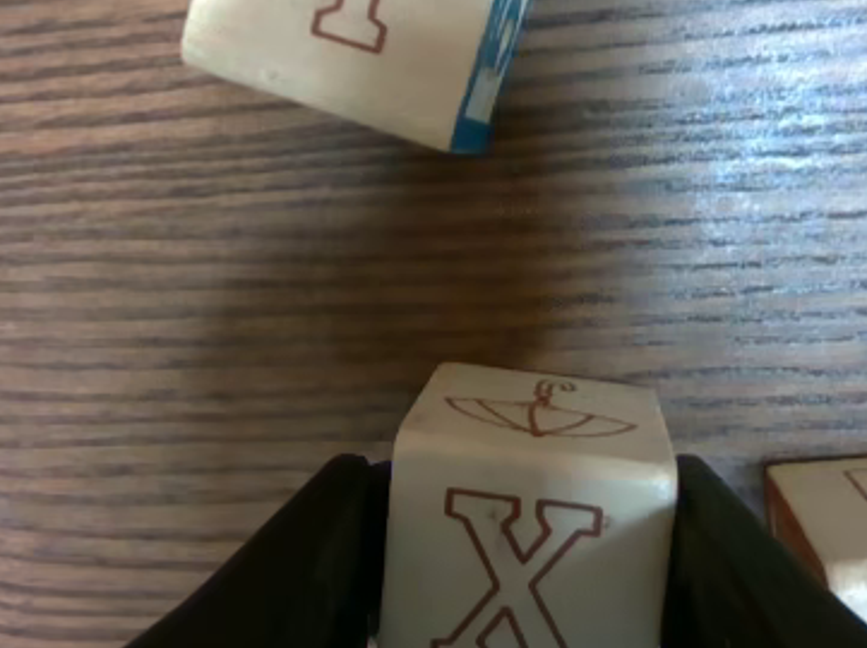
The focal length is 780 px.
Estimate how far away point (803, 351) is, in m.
0.110
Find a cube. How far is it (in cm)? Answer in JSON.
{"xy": [534, 462], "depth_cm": 8.0}
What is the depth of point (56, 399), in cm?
12.4
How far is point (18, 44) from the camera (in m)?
0.119
